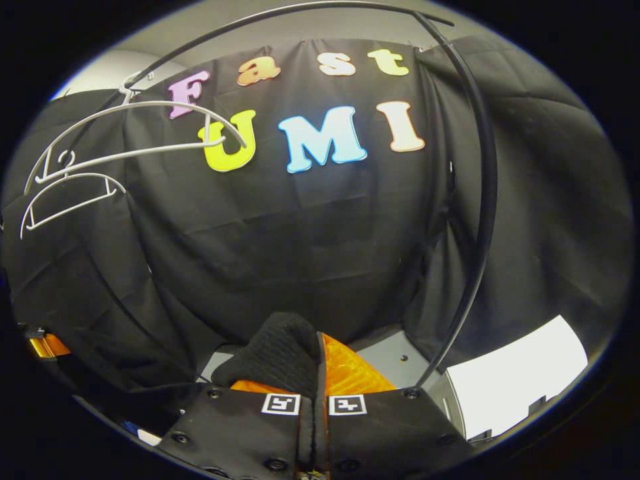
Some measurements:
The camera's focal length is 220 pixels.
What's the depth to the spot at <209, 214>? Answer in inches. The estimated depth of the spot at <209, 214> from the camera is 33.8 inches.
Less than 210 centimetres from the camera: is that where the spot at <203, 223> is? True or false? true
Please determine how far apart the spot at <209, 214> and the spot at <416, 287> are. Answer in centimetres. In the real scene, the spot at <209, 214> and the spot at <416, 287> are separated by 117.5 centimetres, point to point.
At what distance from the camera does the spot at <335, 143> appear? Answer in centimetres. The spot at <335, 143> lies at roughly 82.9 centimetres from the camera.
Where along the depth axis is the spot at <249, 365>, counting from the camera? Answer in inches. From the viewpoint of this photo, the spot at <249, 365> is 3.5 inches away.
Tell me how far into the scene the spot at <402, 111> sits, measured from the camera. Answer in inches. From where the picture was taken, the spot at <402, 111> is about 30.2 inches away.
